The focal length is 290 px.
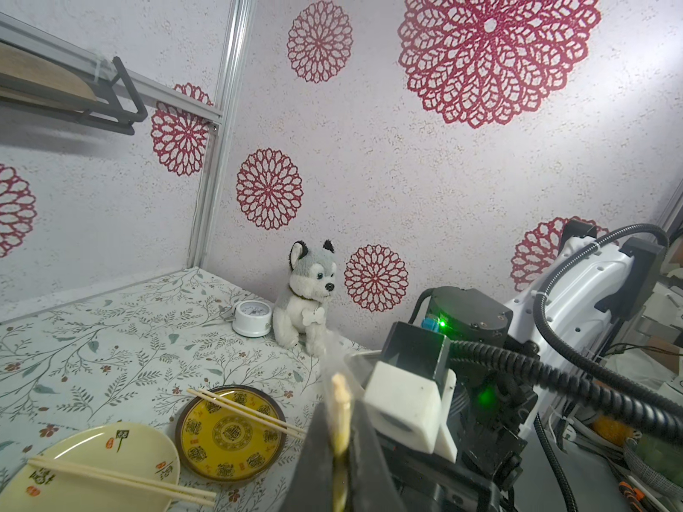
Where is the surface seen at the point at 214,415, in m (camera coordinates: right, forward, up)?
(-0.188, 0.435, -0.224)

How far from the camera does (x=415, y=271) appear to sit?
0.713 m

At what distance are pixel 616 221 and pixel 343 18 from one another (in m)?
0.720

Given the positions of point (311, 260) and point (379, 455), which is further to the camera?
point (311, 260)

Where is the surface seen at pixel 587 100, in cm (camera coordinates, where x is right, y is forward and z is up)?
(48.6, 55.3, 28.9)

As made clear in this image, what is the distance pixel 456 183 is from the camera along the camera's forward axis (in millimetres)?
648

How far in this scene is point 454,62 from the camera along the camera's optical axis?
60.8 cm

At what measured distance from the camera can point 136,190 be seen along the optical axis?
2.117 ft

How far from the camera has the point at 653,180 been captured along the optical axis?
21.54 inches

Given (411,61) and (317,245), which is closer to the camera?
(411,61)

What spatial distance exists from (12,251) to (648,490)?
1228 millimetres

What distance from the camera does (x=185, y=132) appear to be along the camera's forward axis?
71.0cm

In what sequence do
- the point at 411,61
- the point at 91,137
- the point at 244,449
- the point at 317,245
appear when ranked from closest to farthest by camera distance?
the point at 244,449 → the point at 91,137 → the point at 411,61 → the point at 317,245

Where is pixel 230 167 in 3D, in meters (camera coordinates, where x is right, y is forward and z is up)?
(-0.308, 0.806, 0.232)

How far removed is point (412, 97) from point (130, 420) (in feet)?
2.444

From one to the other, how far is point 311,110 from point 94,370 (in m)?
0.645

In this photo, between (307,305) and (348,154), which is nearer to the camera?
(307,305)

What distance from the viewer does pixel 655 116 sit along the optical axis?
52.9cm

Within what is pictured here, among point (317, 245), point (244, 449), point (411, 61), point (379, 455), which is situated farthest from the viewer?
point (317, 245)

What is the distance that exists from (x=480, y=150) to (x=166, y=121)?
0.705 m

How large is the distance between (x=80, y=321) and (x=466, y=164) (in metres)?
0.810

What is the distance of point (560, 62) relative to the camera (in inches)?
21.87

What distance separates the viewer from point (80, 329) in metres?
0.504
